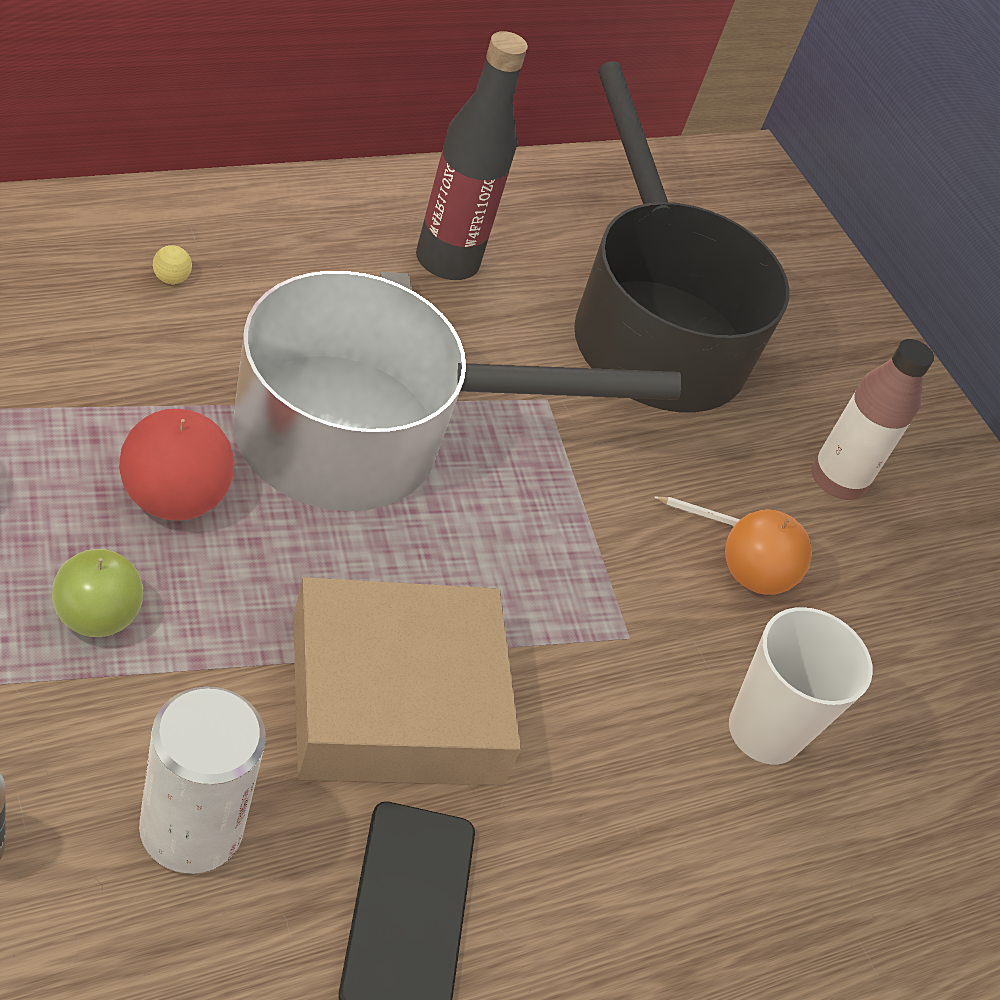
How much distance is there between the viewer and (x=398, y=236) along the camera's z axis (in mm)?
1425

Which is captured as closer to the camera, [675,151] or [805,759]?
[805,759]

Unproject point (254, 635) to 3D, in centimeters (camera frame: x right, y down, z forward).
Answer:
(-17.5, 9.6, 111.1)

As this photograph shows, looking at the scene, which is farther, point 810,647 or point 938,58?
point 938,58

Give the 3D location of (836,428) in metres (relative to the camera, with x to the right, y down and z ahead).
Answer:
(0.284, -0.060, 1.317)

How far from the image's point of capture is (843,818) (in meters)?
1.133

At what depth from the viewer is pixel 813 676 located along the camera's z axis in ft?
3.769

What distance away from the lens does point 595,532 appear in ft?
4.108

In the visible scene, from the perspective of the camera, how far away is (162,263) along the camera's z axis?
1.293 metres

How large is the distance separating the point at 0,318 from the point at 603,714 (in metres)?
0.571

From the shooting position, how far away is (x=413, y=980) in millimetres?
968

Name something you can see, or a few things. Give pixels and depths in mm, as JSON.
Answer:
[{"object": "pot", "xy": [676, 284], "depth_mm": 1464}, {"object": "bottle", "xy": [473, 167], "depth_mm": 1310}]

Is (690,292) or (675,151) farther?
(675,151)

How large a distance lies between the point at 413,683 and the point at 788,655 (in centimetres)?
28.5

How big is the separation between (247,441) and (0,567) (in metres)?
0.208

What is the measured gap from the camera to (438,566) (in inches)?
46.89

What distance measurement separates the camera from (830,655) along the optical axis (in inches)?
44.54

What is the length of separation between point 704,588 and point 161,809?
1.610ft
